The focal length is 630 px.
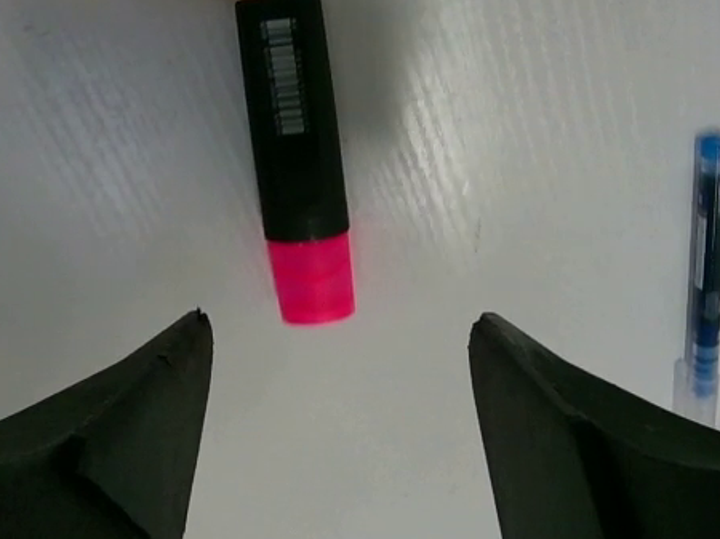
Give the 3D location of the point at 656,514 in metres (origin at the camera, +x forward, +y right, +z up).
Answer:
(0.064, 0.029, -0.024)

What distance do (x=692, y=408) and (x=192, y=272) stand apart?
21.1 cm

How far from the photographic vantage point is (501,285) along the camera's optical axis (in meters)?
0.232

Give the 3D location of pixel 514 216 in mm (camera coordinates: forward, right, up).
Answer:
(219, 54, 18)

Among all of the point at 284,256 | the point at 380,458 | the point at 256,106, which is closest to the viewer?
the point at 256,106

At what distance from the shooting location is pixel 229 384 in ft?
0.800

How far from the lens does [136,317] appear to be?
22.5cm

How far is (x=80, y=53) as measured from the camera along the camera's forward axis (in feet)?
0.583

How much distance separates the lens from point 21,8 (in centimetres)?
17.0

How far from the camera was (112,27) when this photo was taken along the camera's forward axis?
17.5cm

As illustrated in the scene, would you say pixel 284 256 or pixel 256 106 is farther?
pixel 284 256

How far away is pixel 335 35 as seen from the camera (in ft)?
0.598

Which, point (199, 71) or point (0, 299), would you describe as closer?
point (199, 71)

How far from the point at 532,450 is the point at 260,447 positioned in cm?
17.8

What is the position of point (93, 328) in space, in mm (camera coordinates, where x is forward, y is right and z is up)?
(225, -96, -21)

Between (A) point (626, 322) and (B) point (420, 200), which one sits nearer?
(B) point (420, 200)

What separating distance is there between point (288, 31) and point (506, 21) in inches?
2.59

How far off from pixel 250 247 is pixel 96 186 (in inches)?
2.09

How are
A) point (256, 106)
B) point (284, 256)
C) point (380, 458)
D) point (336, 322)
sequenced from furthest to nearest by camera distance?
point (380, 458), point (336, 322), point (284, 256), point (256, 106)

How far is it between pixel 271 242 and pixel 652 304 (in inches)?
5.87

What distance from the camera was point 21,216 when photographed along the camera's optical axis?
0.661ft

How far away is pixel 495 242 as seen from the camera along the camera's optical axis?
223 millimetres

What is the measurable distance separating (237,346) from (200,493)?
8.0cm
